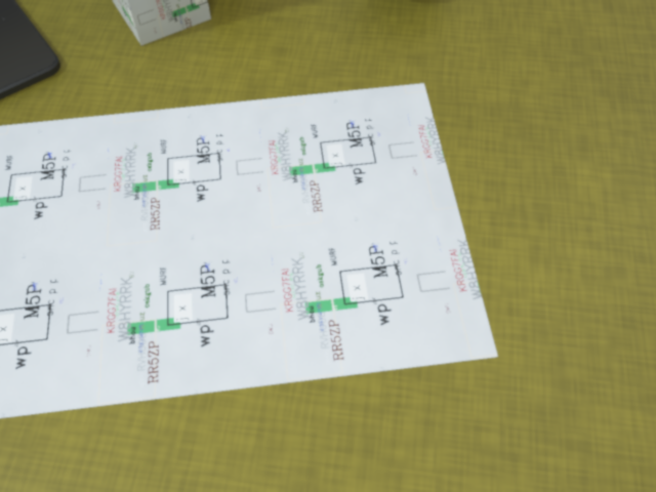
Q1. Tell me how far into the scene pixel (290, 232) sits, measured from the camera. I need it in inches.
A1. roughly 17.4 inches

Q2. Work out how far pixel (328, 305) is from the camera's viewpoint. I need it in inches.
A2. roughly 16.3 inches

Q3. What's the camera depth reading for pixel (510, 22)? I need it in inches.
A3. roughly 21.4 inches

